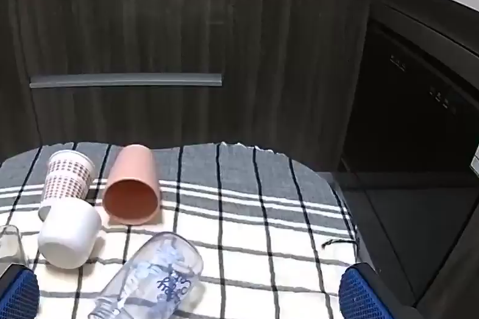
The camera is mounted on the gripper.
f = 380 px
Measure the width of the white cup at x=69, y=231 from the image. Maybe 64 millimetres.
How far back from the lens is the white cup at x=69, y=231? Maybe 409 millimetres.
